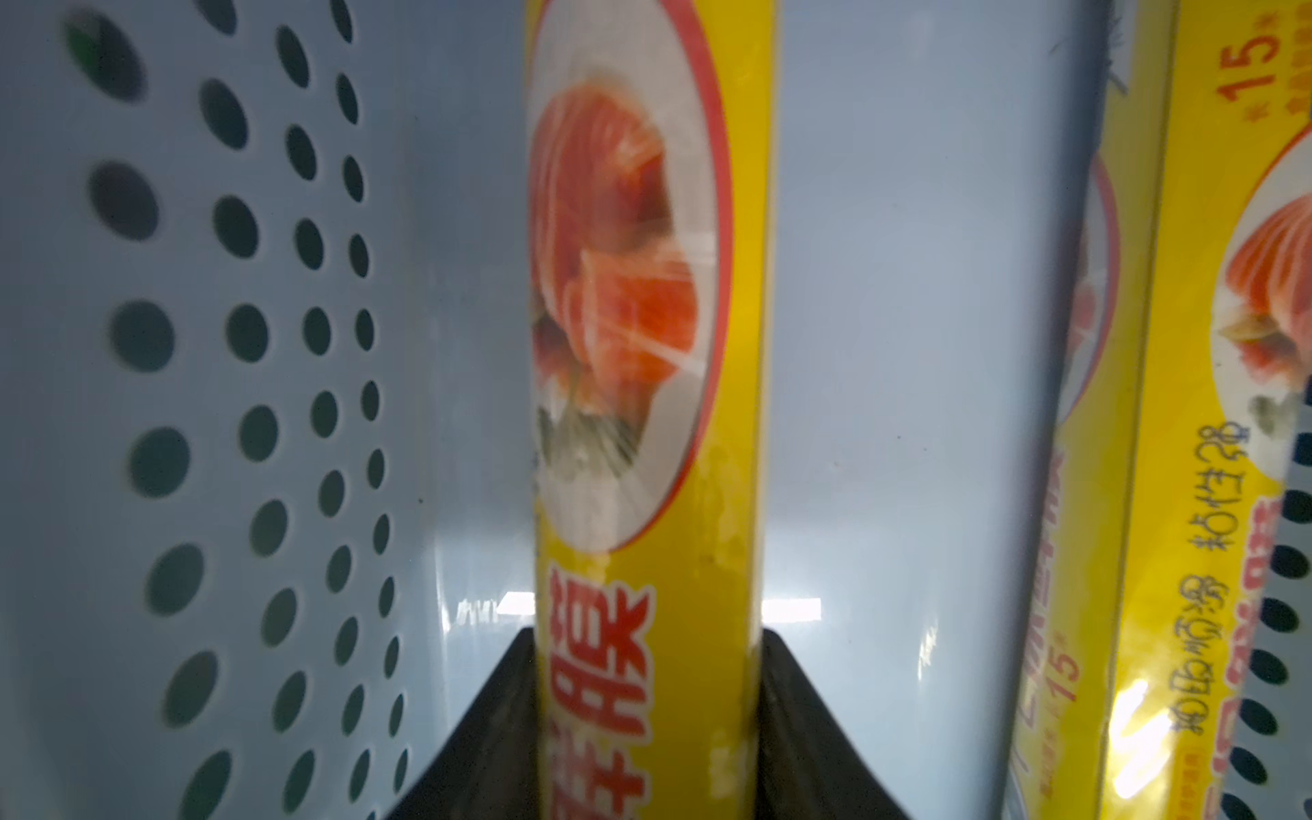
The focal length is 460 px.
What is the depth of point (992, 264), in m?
0.127
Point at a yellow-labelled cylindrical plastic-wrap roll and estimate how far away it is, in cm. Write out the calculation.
Position in the image: (658, 400)
Opposite edges: (532, 409), (761, 409)
Size in pixels = 761 - 532 = 229 px
Actual size ≈ 3.5 cm
Distance from the camera = focal length × actual size / size in pixels = 460 × 3.5 / 229 = 7.0 cm
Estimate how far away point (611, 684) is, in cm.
6.7
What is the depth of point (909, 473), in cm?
13.5
